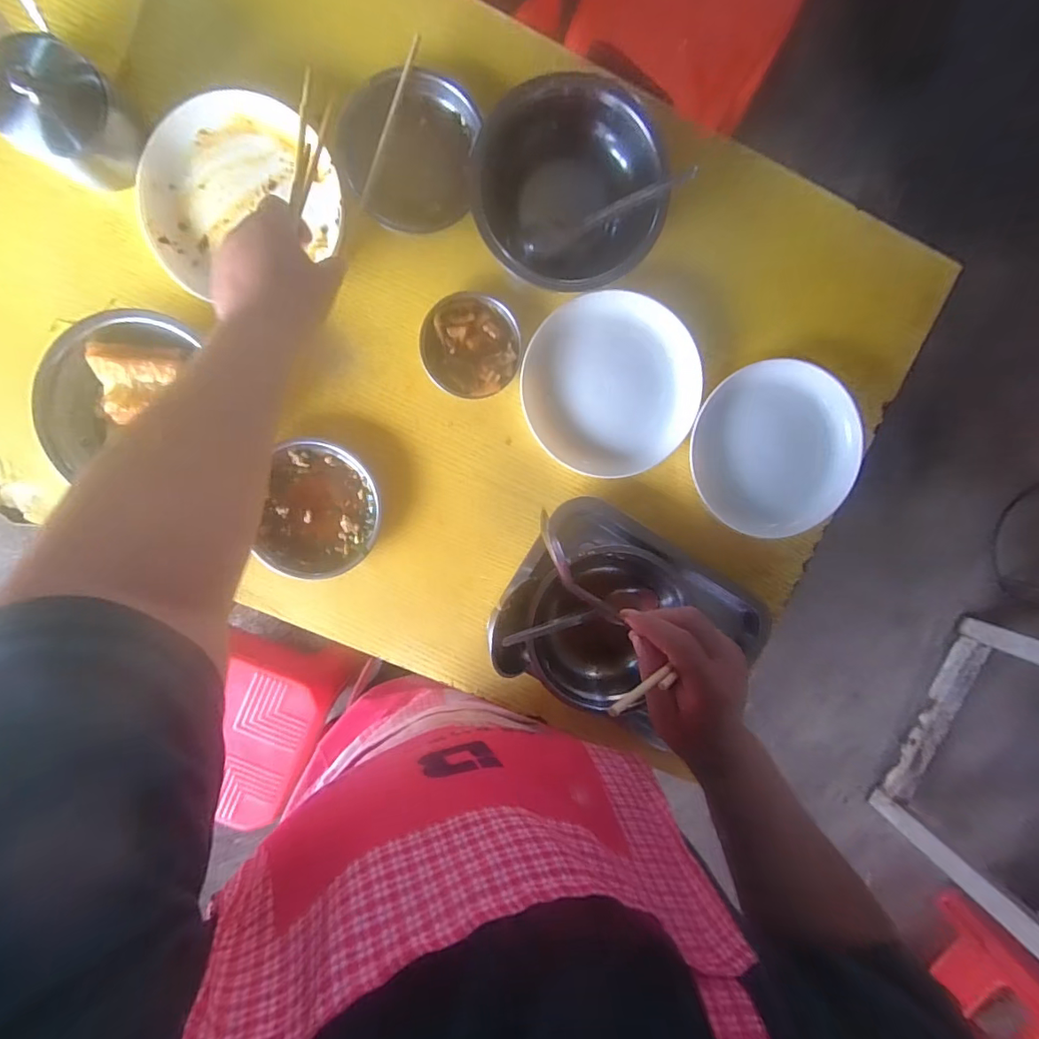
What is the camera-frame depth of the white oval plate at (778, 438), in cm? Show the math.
Edges: (777, 358), (777, 540)
True span across the view ≈ 18.1 cm
Span in pixels = 540 - 358 = 182 px
Focal length ≈ 500 px
Depth = focal length * true span / span in pixels = 500 * 18.1 / 182 = 49.7 cm
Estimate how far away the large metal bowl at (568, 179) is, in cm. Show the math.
Edges: (570, 71), (570, 292)
True span across the view ≈ 19.3 cm
Span in pixels = 292 - 71 = 221 px
Depth = focal length * true span / span in pixels = 500 * 19.3 / 221 = 43.7 cm
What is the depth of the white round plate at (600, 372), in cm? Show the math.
Edges: (610, 289), (610, 479)
True span across the view ≈ 18.4 cm
Span in pixels = 479 - 289 = 190 px
Depth = focal length * true span / span in pixels = 500 * 18.4 / 190 = 48.4 cm
